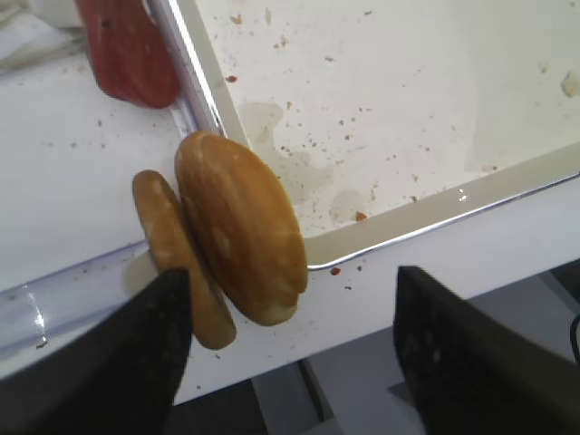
Along the approach axis only, how far from the fingertips to the tray near <435, 213>? In meters, please. A rough figure will do. Leave out the unit.
Answer: 0.12
What planar nudge makes the fingers point straight at the red slice near <128, 44>? In meters, please. A rough figure will do.
Answer: left by 0.07, up by 0.06
How far from the camera would you say the red slice near <128, 44> is? In meters, please. A rough figure will do. Leave out the unit.
Answer: 0.18
Relative to the gripper, how far over to the left or right is the tray near <435, 213>? In meters, please. A rough figure will do.
Answer: right by 0.08
